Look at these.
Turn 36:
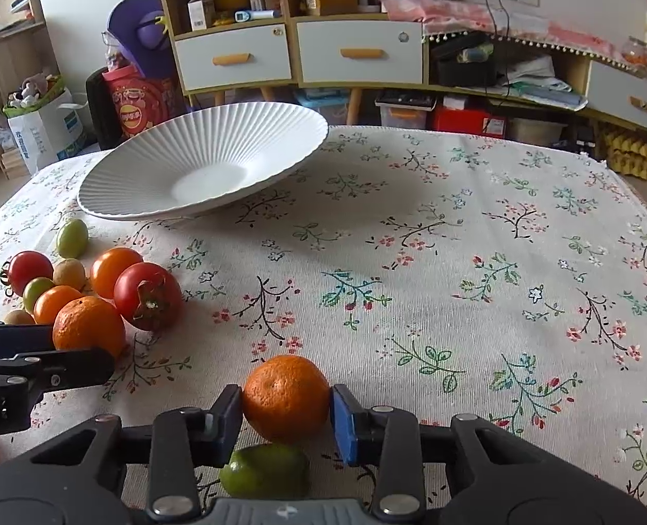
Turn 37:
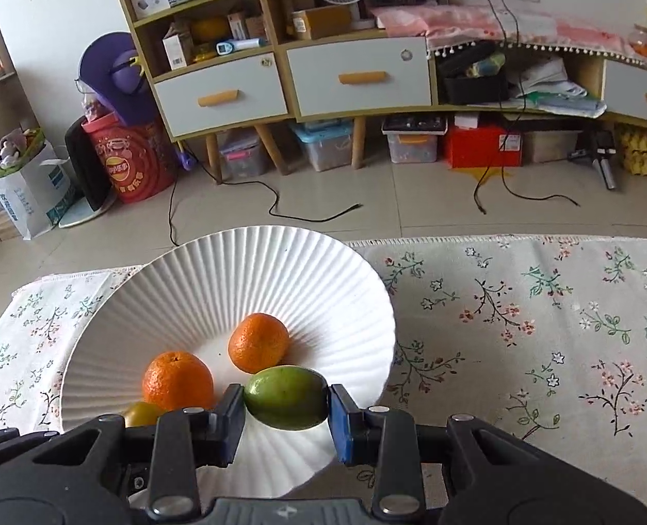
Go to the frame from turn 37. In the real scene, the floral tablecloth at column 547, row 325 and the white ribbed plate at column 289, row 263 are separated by 7.2 inches, point to point.
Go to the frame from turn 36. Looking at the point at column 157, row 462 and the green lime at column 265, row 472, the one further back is the green lime at column 265, row 472.
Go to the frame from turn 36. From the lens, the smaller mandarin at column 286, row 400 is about 4.9 inches away.
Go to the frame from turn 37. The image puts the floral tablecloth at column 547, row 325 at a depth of 9.0 inches.
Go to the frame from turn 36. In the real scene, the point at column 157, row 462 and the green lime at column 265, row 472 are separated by 2.6 inches, point to point.
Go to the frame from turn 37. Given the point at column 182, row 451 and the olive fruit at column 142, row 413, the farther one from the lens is the olive fruit at column 142, row 413.
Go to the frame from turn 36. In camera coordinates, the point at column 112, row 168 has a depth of 11.9 inches.
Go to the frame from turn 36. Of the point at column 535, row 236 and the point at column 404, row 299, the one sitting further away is the point at column 535, row 236.
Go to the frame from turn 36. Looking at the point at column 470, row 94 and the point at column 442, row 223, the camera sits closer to the point at column 442, row 223.
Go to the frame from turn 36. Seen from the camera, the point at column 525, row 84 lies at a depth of 37.6 inches.
